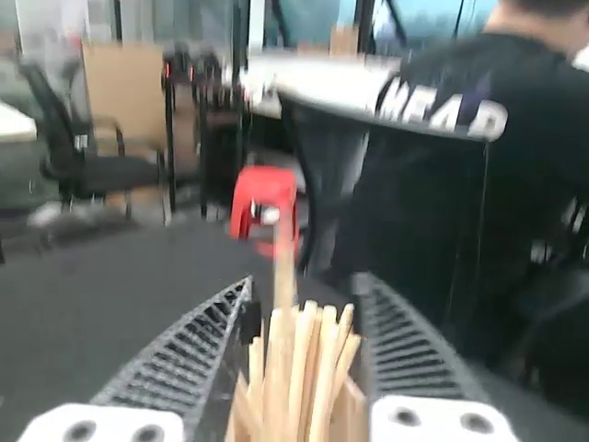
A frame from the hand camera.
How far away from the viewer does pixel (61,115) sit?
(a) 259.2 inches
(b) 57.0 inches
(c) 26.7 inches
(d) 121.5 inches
b
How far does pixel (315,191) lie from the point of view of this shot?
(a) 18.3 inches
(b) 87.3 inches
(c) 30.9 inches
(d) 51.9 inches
c
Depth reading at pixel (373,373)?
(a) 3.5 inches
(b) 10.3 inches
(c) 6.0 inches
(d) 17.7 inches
a
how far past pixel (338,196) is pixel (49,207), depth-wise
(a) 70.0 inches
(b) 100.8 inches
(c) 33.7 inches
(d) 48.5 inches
d
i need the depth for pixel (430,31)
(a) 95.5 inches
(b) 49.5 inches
a
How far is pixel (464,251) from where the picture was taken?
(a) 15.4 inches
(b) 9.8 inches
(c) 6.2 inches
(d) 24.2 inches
d
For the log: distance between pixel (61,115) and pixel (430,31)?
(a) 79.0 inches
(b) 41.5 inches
a
